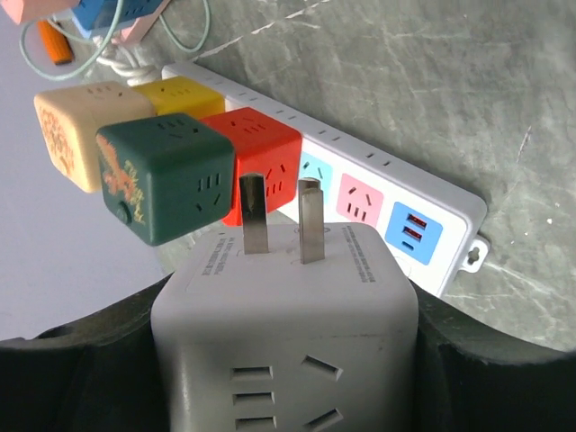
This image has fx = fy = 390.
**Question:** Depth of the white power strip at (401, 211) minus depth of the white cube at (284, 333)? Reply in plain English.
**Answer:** It's 6.4 in farther away.

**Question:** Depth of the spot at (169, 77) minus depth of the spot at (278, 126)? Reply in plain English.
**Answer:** It's 3.1 in farther away.

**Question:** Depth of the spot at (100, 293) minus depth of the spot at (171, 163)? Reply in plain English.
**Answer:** It's 16.3 in farther away.

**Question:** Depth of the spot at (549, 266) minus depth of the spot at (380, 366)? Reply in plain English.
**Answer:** It's 5.4 in farther away.

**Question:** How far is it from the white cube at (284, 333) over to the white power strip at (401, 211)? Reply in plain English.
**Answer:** The distance is about 7.0 in.

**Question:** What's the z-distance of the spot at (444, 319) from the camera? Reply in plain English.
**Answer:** 3.3 in or so.

